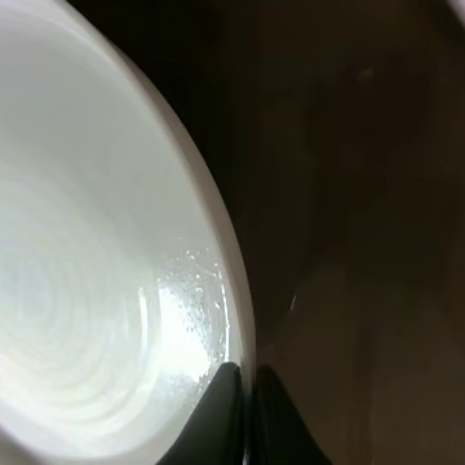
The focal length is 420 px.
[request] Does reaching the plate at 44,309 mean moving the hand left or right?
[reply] Left, judging by the image.
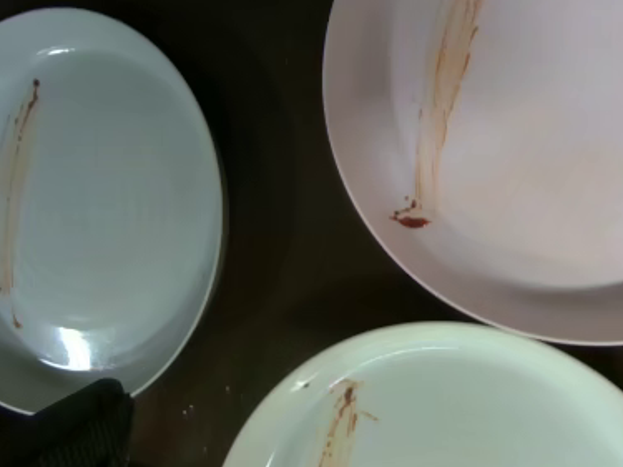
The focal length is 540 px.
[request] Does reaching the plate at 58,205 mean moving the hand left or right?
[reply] Left, judging by the image.
